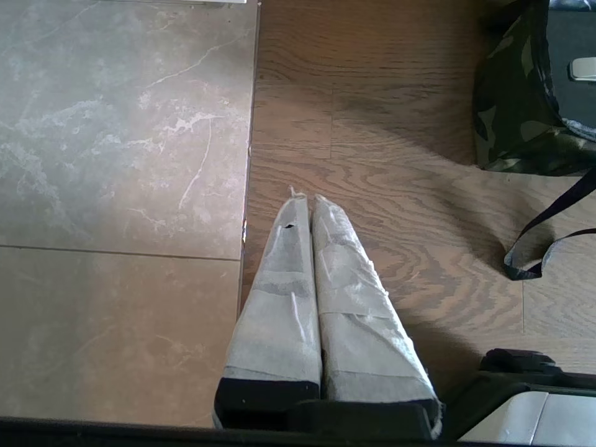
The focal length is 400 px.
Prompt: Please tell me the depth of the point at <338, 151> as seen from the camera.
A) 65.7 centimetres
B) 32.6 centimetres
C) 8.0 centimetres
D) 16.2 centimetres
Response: A) 65.7 centimetres

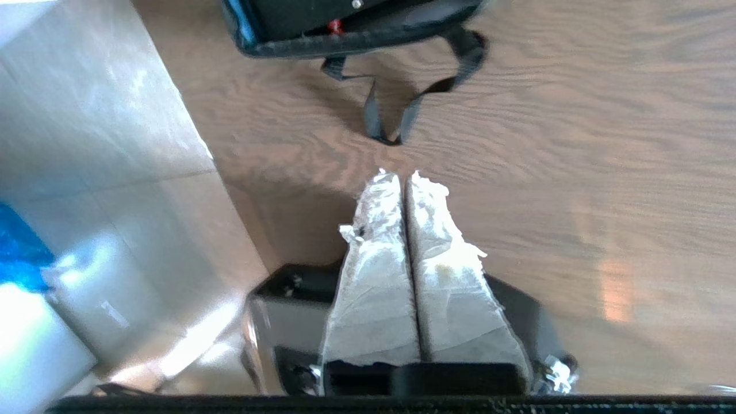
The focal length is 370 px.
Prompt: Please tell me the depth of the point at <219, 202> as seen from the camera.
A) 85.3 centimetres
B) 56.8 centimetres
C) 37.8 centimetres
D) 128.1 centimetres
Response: A) 85.3 centimetres

